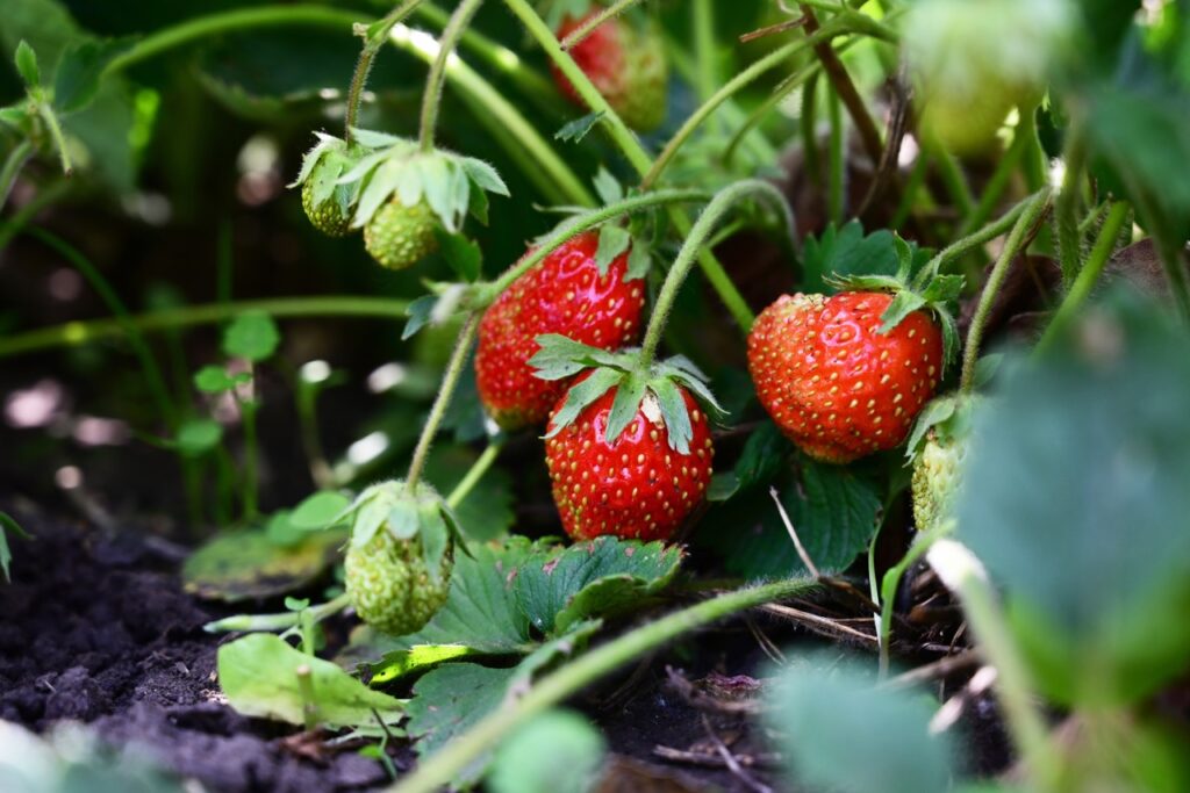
Query: What is the distance between the camera and the unripe green strawberry seen at [939, 458]?
Result: 11.6 inches
Query: What is the distance between the camera and the strawberry calyx seen at [626, 388]?
Result: 12.2 inches
Query: What is the distance between the camera and the green leaf seen at [282, 693]?
Result: 11.0 inches
Query: What is the distance between the camera and the strawberry stem seen at [581, 228]?
Result: 12.0 inches
